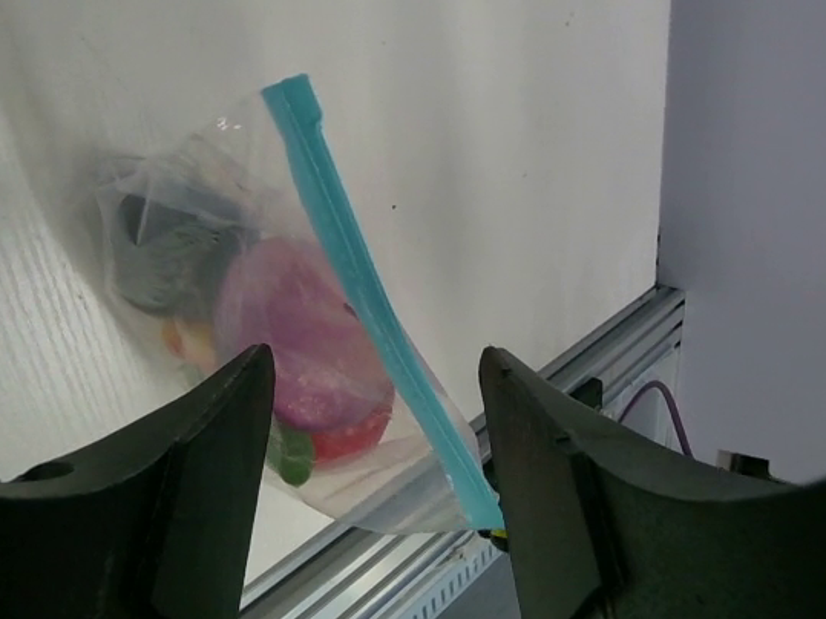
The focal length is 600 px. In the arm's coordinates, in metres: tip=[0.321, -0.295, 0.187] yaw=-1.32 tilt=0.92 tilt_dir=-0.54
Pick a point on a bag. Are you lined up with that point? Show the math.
Bag: pixel (193, 224)
Spot straight below the gripper: (121, 248)
Gap right in the picture ≈ 0.035 m
Gap up in the picture ≈ 0.009 m
Picture right, in the arm's axes = (cos(yaw), sin(yaw)) = (cos(-1.32), sin(-1.32)) = (0.248, -0.969)
Picture up, in the arm's axes = (-sin(yaw), cos(yaw)) = (0.969, 0.248)
Move = gap right × picture right + gap up × picture up = 0.035 × (0.248, -0.969) + 0.009 × (0.969, 0.248) = (0.017, -0.032) m
Goal = tip + move = (0.321, -0.295) + (0.017, -0.032) = (0.338, -0.327) m
Length of the move = √(0.017² + (-0.032)²) = 0.036 m
Lined up (within 0.02 m)? 0.036 ≥ 0.02, so no
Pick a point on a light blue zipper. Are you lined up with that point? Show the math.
Light blue zipper: pixel (291, 101)
Spot straight below the gripper: (121, 248)
Gap right in the picture ≈ 0.000 m
Gap up in the picture ≈ 0.063 m
Picture right, in the arm's axes = (cos(yaw), sin(yaw)) = (cos(-1.32), sin(-1.32)) = (0.248, -0.969)
Picture up, in the arm's axes = (-sin(yaw), cos(yaw)) = (0.969, 0.248)
Move = gap right × picture right + gap up × picture up = 0.000 × (0.248, -0.969) + 0.063 × (0.969, 0.248) = (0.061, 0.016) m
Goal = tip + move = (0.321, -0.295) + (0.061, 0.016) = (0.382, -0.279) m
Length of the move = √(0.061² + 0.016²) = 0.063 m
Lined up (within 0.02 m)? 0.063 ≥ 0.02, so no
